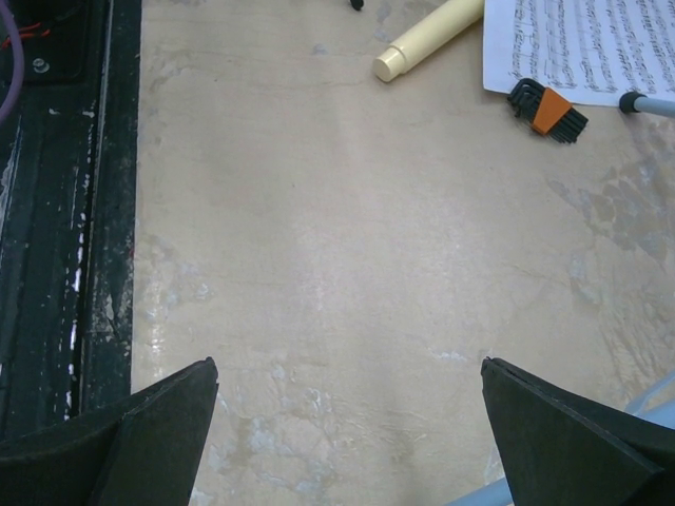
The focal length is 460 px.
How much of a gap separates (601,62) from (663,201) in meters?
0.175

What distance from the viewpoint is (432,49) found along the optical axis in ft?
1.497

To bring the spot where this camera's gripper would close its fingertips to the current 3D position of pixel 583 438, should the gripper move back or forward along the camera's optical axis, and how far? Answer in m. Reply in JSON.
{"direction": "back", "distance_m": 0.065}

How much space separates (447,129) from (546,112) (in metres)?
0.096

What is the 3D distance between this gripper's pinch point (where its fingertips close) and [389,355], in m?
0.201

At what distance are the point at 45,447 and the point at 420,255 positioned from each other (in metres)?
0.325

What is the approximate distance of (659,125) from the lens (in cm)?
44.2

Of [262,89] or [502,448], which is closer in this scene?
[502,448]

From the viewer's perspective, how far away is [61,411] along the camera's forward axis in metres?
0.318

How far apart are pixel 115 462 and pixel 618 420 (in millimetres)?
94

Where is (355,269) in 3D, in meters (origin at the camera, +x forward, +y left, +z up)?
(0.370, -0.015, -0.013)

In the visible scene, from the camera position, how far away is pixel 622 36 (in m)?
0.495

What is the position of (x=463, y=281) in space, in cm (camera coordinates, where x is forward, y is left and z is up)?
(36.6, -10.2, -2.4)

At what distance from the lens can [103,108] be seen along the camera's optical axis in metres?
0.442

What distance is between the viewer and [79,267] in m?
0.367

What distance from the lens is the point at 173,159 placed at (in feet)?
1.365

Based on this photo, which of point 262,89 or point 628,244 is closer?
point 628,244

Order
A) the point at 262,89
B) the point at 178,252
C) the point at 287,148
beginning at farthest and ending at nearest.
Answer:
the point at 262,89 → the point at 287,148 → the point at 178,252

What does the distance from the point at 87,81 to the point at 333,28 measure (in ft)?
0.831

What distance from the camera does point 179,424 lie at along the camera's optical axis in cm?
11.4

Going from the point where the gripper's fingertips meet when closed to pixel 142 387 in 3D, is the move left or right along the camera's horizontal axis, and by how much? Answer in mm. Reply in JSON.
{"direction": "left", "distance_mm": 142}

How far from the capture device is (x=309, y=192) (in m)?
0.402

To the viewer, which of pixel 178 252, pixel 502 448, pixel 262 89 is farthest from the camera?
pixel 262 89

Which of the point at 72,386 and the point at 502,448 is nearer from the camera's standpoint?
the point at 502,448

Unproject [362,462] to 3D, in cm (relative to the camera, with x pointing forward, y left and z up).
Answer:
(30.8, -1.7, -14.2)

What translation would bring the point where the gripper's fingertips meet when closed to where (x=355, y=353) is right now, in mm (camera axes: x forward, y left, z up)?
(195, -10, -37)

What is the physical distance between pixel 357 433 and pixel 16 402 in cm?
23.5
